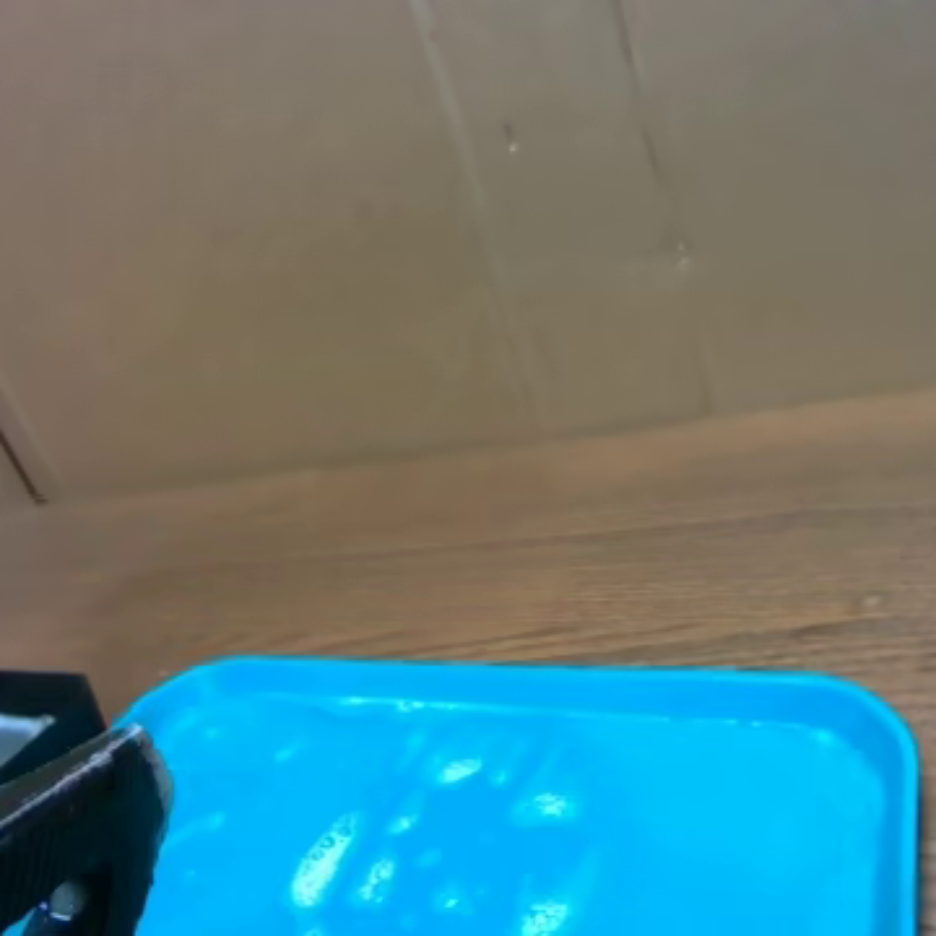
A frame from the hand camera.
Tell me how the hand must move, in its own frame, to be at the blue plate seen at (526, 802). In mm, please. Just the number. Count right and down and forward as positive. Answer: (-16, 197, 184)
